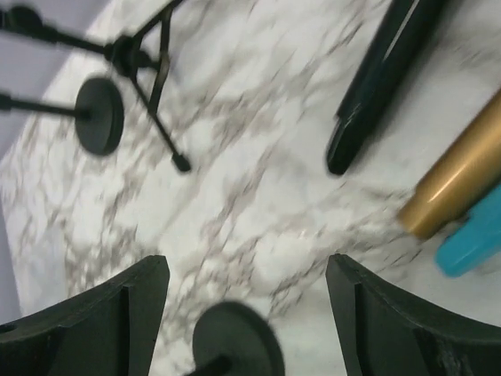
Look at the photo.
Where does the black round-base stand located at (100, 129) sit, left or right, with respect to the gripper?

left

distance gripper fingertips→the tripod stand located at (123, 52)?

26.7 centimeters

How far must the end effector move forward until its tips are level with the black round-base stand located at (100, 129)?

29.5 centimeters

